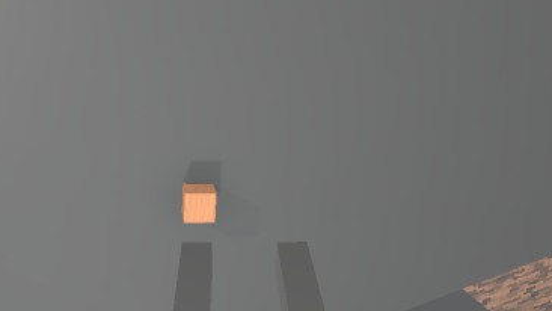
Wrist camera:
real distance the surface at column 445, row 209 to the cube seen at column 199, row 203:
28.4 centimeters
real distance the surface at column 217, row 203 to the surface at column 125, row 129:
11.8 centimeters
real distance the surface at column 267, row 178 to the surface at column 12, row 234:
25.3 centimeters
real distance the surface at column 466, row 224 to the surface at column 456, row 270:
5.9 centimeters
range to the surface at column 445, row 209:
53.2 centimeters
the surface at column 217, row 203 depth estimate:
45.7 centimeters
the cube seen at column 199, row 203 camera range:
42.0 centimeters
